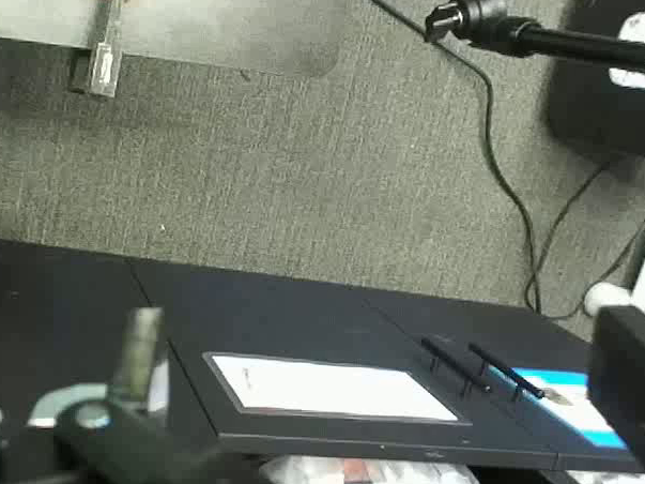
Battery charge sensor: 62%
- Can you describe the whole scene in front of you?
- A black cabinet with two dark bar handles stretches across the lower part of the view, with a framed white sheet and a blue and white sheet on its front. Beyond it is a grey carpeted floor with black cables running over it. A black pole reaches in from the upper right, and a pale flat surface shows at the upper left.
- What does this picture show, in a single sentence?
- It shows a black cabinet with papers on its front beside a grey carpeted floor, with black cables and a black pole on the right.
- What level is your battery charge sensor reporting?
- My battery charge sensor reads 62%.
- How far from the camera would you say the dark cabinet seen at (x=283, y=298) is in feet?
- 3.8 feet
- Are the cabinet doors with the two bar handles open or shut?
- Shut
